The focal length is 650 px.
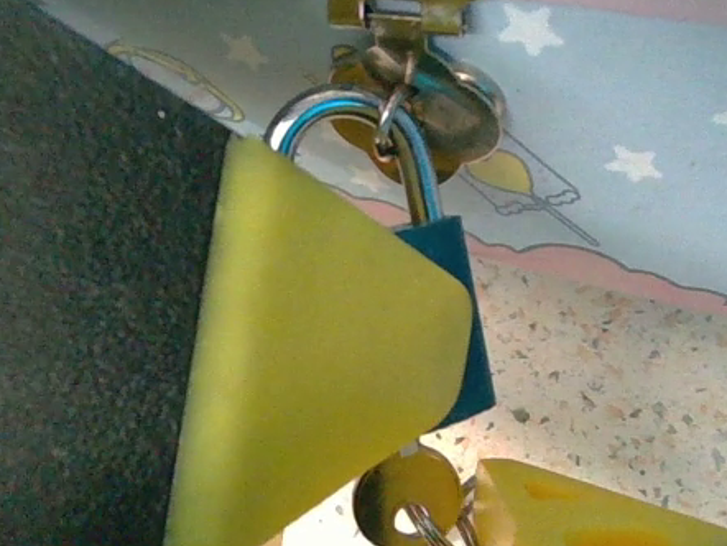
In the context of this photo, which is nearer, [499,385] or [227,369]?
[227,369]

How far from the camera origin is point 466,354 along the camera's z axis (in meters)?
0.08

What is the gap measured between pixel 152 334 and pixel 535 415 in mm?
124

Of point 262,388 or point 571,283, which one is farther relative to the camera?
point 571,283

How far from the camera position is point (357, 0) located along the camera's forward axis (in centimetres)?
7.3

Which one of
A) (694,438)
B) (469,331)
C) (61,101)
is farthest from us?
(694,438)

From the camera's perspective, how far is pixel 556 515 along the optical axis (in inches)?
2.89

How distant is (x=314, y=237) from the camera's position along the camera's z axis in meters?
0.05

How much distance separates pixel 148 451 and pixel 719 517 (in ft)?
0.45

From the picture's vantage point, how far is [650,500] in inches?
5.61

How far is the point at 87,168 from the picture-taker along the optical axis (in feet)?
0.14

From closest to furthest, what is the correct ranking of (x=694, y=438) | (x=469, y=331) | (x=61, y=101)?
(x=61, y=101) < (x=469, y=331) < (x=694, y=438)

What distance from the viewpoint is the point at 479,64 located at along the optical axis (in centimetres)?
8.0

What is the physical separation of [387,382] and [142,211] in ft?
0.10

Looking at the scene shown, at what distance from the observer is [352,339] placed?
57 millimetres

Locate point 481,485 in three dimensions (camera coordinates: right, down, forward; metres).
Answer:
(0.016, 0.029, 0.089)

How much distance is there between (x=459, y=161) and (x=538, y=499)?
4.9 centimetres

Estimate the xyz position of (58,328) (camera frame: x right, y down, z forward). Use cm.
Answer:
(-2.1, 0.4, 4.4)

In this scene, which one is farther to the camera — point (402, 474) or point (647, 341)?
point (647, 341)

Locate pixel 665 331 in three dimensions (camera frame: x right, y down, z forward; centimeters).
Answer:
(6.8, 1.3, 14.5)

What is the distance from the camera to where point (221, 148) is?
46 mm

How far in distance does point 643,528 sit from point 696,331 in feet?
0.28
